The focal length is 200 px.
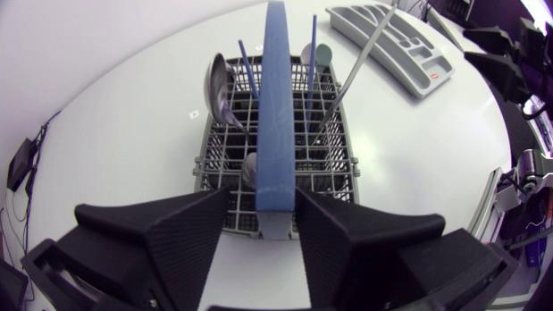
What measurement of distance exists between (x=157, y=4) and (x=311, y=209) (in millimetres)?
666

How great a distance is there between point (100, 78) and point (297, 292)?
763mm

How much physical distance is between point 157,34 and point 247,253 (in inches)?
25.79

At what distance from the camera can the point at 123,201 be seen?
0.922 feet

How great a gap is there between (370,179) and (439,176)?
0.162m

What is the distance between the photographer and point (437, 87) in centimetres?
39.8

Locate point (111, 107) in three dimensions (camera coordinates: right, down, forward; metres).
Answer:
(-0.418, -0.111, 0.375)

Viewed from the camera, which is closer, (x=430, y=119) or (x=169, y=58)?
(x=430, y=119)

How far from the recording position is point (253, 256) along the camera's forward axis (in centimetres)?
25.6

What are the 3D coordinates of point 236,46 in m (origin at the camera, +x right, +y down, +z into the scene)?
(-0.100, -0.270, 0.447)

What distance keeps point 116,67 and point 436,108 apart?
36.02 inches

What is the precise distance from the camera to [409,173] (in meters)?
0.302

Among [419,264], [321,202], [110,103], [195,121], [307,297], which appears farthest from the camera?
[110,103]

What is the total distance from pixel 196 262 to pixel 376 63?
1.739 feet

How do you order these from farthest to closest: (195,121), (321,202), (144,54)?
1. (144,54)
2. (195,121)
3. (321,202)

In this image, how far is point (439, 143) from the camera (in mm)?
326

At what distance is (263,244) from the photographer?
26.3 cm

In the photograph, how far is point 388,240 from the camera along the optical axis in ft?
0.130

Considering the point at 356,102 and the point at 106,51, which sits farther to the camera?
the point at 106,51

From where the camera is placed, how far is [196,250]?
7.0 cm

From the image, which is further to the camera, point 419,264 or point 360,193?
point 360,193

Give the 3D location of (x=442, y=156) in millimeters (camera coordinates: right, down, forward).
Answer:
(342, 12, 314)

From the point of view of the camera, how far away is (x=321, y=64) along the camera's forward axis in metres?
0.264
